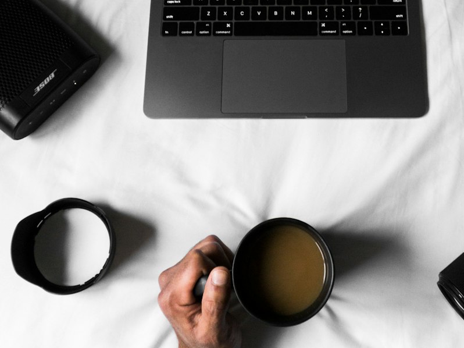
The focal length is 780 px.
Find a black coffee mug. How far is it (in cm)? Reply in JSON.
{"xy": [281, 271], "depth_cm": 72.4}
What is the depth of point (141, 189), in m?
0.790
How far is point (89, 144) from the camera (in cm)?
80.1
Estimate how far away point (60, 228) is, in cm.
76.9
